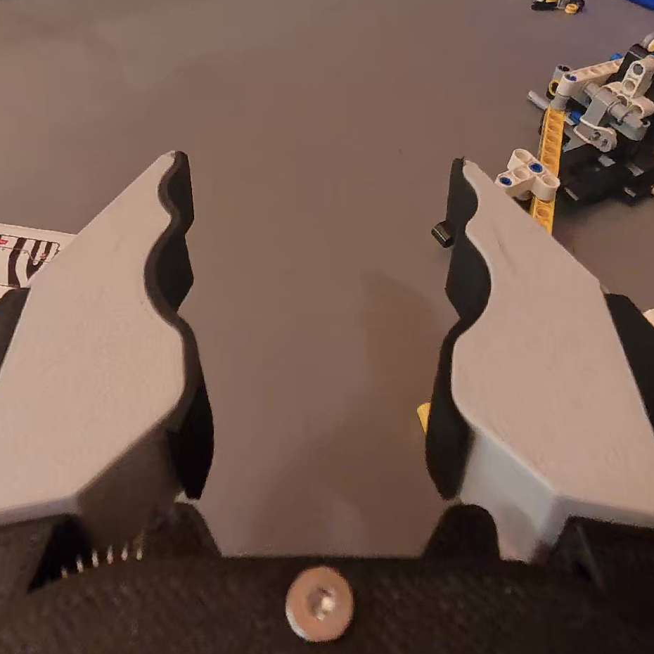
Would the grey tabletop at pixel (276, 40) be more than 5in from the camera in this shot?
Yes
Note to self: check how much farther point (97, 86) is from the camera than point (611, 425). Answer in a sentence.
The additional distance from the camera to point (97, 86), beyond point (611, 425), is 8.0in.
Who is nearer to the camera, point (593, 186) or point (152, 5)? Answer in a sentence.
Of the two, point (593, 186) and point (152, 5), the one nearest the camera is point (593, 186).
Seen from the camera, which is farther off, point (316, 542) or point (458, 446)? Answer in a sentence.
Of the two, point (316, 542) and point (458, 446), the farther is point (316, 542).
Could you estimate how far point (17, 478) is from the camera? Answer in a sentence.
The depth of point (17, 478) is 2.7in.
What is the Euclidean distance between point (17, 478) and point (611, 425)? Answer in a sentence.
Point (611, 425) lies at a distance from point (17, 478) of about 2.8in.
